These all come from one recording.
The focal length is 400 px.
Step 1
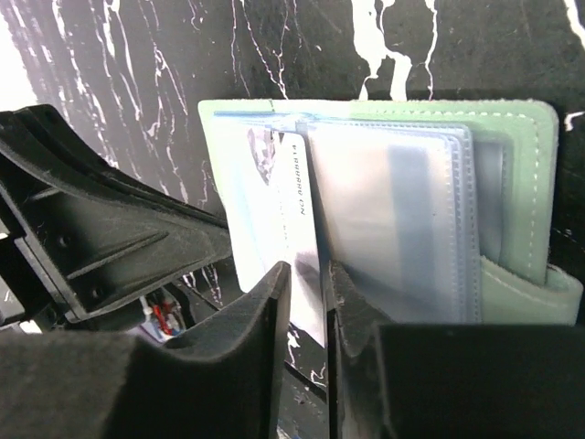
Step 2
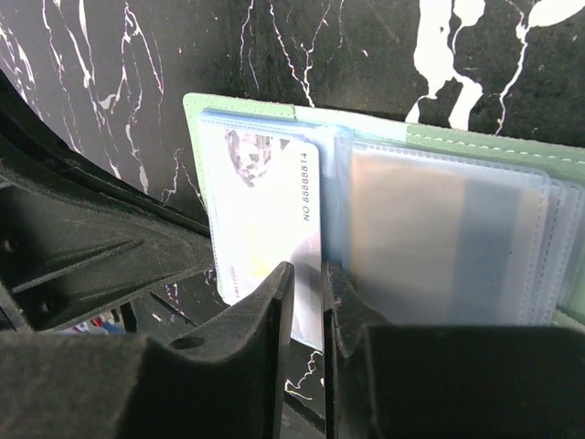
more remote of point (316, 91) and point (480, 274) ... Point (316, 91)
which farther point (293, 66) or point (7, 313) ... Point (7, 313)
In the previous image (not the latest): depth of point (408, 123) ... 10.8 cm
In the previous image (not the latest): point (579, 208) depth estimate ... 8.5 cm
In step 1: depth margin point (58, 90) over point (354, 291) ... 32.3 cm
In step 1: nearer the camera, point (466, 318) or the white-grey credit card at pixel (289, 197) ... Point (466, 318)
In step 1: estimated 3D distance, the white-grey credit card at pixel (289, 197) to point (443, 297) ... 6.8 cm
